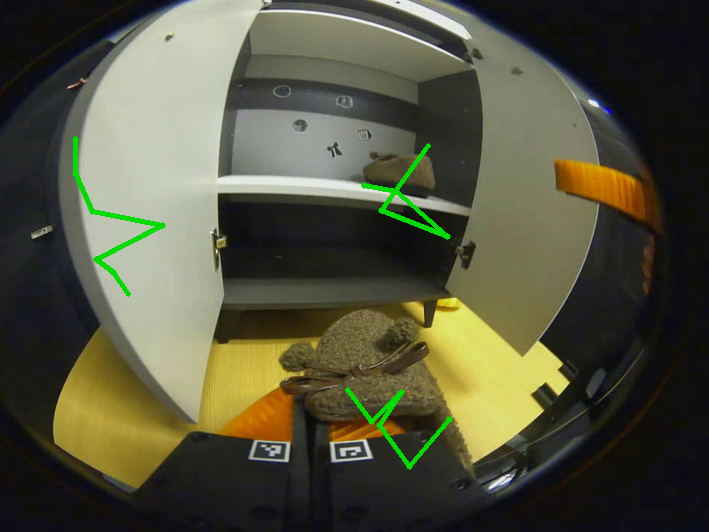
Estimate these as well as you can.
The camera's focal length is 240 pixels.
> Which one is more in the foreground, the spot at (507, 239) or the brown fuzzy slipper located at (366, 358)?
brown fuzzy slipper located at (366, 358)
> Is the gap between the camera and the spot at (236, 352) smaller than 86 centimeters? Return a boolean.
True
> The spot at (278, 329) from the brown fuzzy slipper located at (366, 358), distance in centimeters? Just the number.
37.9
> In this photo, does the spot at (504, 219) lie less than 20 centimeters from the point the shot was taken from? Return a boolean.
False
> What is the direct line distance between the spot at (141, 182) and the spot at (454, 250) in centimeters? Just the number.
52.3
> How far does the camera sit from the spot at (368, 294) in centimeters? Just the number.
43.3
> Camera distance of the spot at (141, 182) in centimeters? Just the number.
8.6
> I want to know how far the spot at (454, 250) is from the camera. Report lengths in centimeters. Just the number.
48.4
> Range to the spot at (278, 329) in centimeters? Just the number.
45.4
